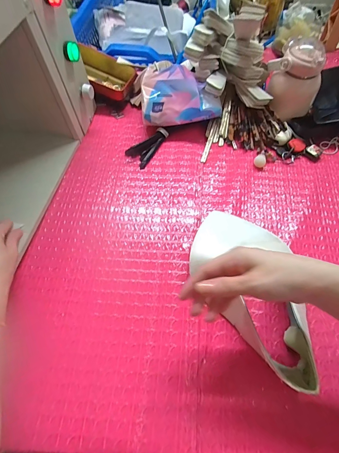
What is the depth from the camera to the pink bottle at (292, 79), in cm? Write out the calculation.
Edge pixels: (296, 38), (296, 118)
Actual size parallel to the image plane: about 14.4 cm
Apparent size = 118 - 38 = 80 px
Focal length: about 260 px
Distance from the camera = focal length * actual size / apparent size = 260 * 14.4 / 80 = 46.8 cm
